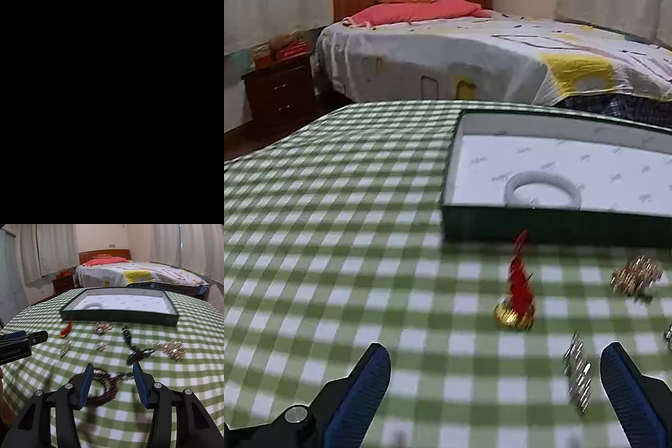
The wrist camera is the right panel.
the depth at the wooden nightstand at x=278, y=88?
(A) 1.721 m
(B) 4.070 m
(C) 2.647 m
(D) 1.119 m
A

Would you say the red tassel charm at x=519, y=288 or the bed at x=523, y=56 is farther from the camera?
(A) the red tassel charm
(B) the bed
B

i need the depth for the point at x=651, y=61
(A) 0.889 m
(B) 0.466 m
A

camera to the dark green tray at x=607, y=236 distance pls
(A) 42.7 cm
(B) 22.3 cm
B

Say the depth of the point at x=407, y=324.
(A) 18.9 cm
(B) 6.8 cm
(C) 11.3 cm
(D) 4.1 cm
A

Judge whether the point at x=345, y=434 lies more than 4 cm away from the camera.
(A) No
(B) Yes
B

